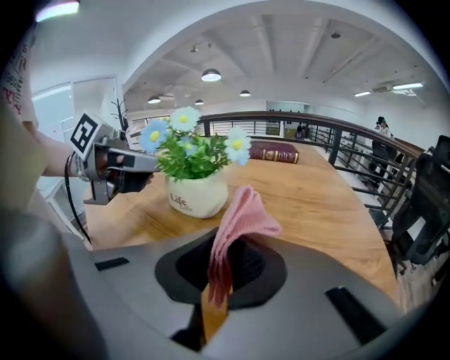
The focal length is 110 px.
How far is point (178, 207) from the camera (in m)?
0.186
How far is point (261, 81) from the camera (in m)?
3.752
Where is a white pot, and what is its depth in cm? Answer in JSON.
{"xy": [199, 197], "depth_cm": 16.7}
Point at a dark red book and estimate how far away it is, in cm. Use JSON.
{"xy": [261, 150], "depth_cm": 40.4}
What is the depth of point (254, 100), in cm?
455.1
